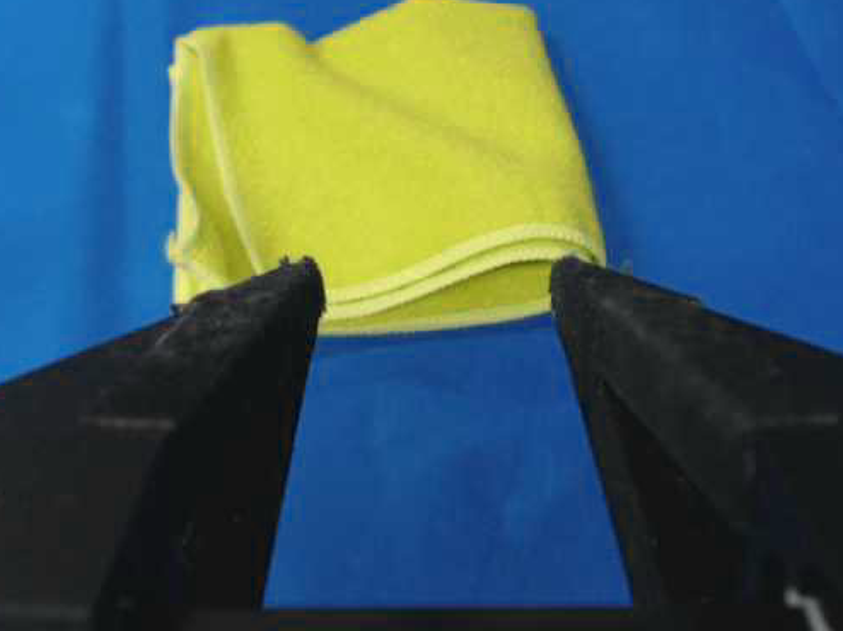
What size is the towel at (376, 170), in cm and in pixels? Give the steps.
Physical size ~ 14.3 cm
Edges: (178, 201), (576, 139)
Apparent size = sqrt((576 - 178)**2 + (201 - 139)**2) = 403 px
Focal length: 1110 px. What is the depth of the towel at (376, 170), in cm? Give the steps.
Depth = focal length * physical size / apparent size = 1110 * 14.3 / 403 = 39.4 cm
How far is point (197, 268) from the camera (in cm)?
37.1
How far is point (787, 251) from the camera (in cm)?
37.0
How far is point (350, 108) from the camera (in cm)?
41.2
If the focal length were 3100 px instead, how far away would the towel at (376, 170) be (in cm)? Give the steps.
Depth = focal length * physical size / apparent size = 3100 * 14.3 / 403 = 110.0 cm
